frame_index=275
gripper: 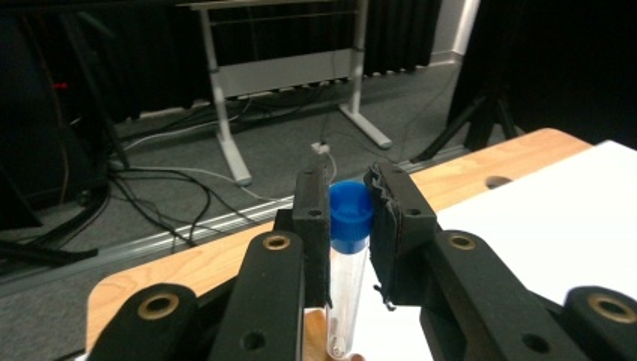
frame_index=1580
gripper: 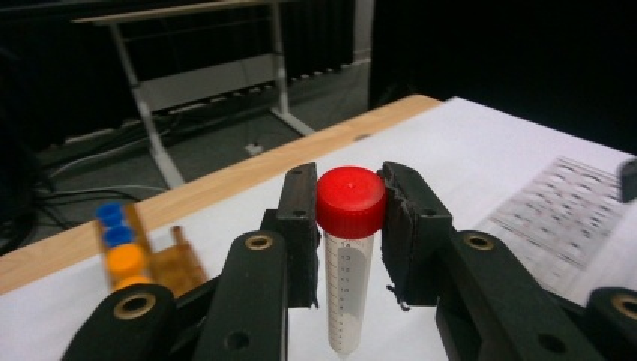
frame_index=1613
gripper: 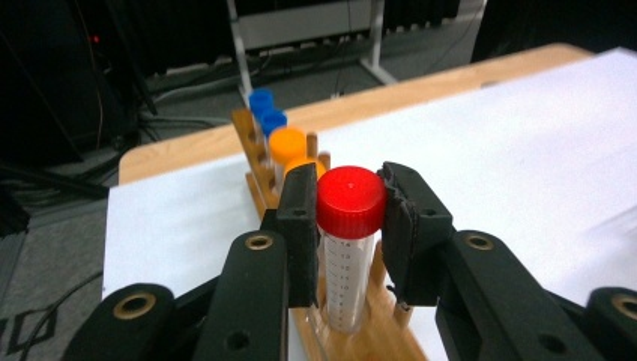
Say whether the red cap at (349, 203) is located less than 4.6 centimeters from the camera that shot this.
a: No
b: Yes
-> a
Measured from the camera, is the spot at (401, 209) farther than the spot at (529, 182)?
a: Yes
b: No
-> b
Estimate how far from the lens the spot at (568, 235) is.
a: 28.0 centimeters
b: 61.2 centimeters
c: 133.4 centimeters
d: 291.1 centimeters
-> a
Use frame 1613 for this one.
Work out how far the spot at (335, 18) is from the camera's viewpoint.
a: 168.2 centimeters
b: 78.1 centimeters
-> a
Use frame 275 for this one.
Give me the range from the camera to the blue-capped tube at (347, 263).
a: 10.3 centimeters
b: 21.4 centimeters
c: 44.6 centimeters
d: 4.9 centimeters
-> a
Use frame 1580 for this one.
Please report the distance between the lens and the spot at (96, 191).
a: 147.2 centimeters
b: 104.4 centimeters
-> a
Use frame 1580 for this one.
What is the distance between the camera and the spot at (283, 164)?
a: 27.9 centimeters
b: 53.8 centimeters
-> b
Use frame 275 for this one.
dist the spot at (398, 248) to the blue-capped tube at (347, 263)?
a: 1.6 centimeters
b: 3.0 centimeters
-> b
